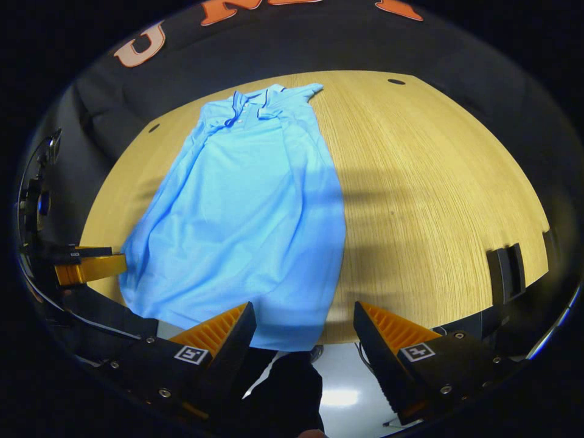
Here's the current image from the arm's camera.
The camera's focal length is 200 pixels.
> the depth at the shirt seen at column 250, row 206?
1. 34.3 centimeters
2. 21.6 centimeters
2
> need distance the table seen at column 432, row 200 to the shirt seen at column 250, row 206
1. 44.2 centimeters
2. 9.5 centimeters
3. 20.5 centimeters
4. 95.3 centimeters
3
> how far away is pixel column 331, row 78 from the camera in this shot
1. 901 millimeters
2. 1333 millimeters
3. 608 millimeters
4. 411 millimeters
4
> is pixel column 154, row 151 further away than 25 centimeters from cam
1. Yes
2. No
1
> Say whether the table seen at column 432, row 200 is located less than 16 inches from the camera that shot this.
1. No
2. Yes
2
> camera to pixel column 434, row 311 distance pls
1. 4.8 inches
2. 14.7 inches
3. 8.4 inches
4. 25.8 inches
1
